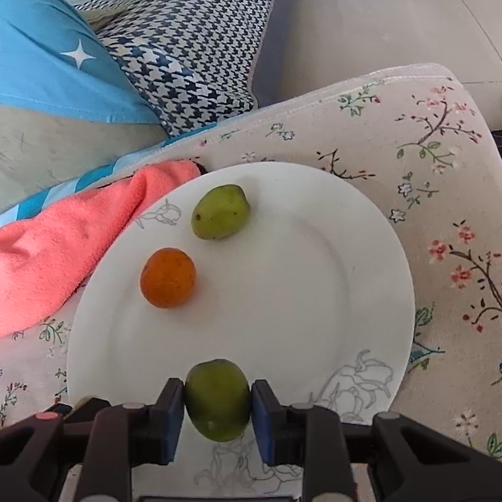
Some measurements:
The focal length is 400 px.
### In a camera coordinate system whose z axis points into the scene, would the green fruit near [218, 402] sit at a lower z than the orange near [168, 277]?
yes

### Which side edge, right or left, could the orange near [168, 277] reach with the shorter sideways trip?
left

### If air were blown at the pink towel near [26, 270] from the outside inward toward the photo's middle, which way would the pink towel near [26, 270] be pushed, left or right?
right

